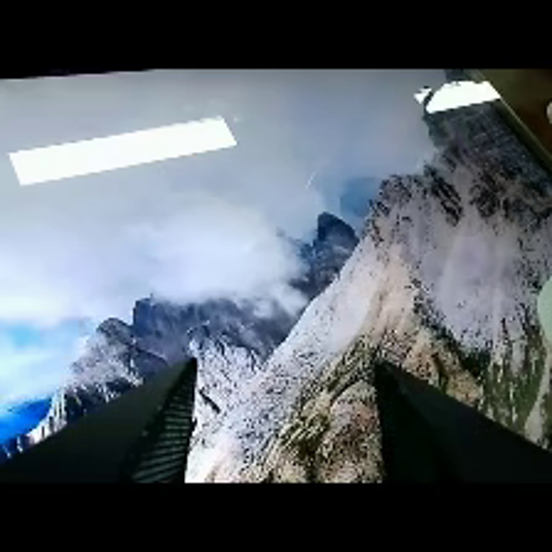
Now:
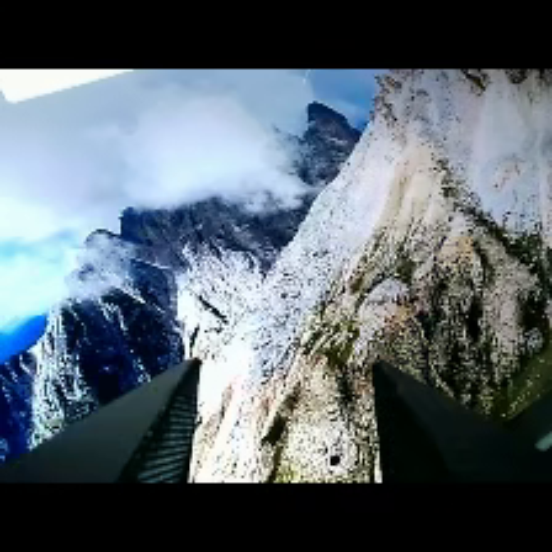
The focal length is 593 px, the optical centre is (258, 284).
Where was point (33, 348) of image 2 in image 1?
[32, 432]
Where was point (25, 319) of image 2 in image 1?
[29, 403]
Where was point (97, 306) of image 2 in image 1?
[100, 393]
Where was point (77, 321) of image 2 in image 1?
[80, 407]
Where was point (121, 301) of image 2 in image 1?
[124, 390]
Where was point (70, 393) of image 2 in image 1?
hidden
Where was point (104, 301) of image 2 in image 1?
[108, 389]
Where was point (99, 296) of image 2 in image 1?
[104, 384]
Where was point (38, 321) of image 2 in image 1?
[41, 406]
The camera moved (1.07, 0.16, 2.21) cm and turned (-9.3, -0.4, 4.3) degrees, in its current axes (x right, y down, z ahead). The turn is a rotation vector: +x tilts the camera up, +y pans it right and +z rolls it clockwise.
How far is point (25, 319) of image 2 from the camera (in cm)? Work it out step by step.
Same point in image 1: (29, 403)
Lens distortion: small
Corrected for the turn = (29, 403) rotated by (9.3, 0.4, -4.3) degrees = (44, 321)
Shift in x = 44 − 25 = 19 px
Pixels from centre = 44 − 258 = -214 px
Depth = (focal length × move right − pixels from centre × move ahead) ÷ shift = (593 × 1.07 − (-214) × 2.21) ÷ 19 = (634.51 − (-472.94)) ÷ 19 = 1107.45 ÷ 19 = 58.3 cm
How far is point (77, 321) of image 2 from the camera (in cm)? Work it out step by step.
Same point in image 1: (80, 407)
Lens distortion: small
Corrected for the turn = (80, 407) rotated by (9.3, 0.4, -4.3) degrees = (94, 321)
Shift in x = 94 − 77 = 17 px
Pixels from centre = 94 − 258 = -164 px
Depth = (focal length × move right − pixels from centre × move ahead) ÷ shift = (593 × 1.07 − (-164) × 2.21) ÷ 17 = (634.51 − (-362.44)) ÷ 17 = 996.95 ÷ 17 = 58.6 cm
